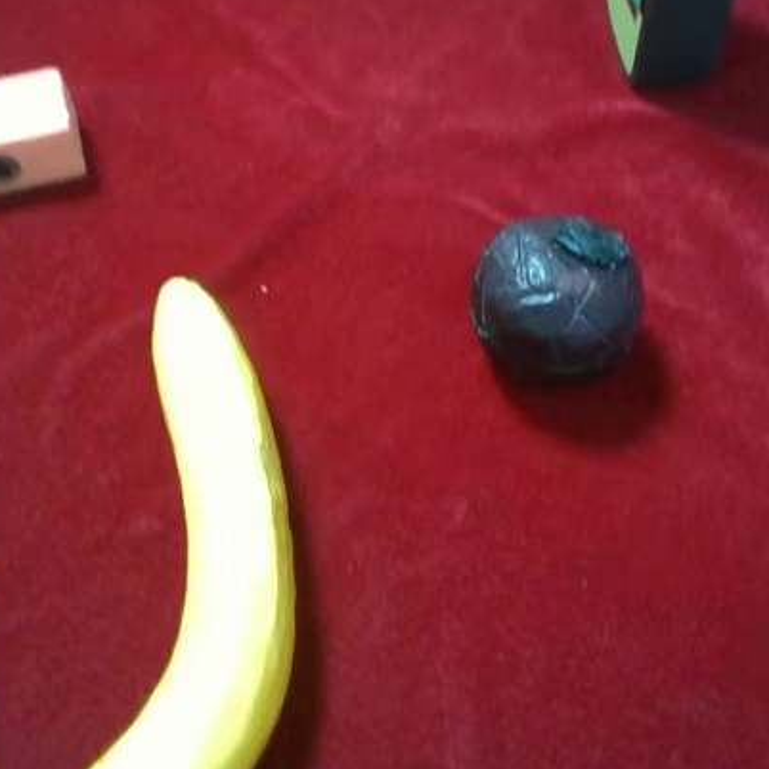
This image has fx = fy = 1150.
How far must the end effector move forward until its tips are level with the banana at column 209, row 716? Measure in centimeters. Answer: Still 15.6cm.
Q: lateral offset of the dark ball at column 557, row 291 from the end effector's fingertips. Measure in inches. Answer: Close to 2.2in right.
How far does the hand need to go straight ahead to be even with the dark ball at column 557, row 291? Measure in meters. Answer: 0.247m from the fingertips.
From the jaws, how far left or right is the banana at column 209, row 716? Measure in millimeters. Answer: Should be 48mm left.
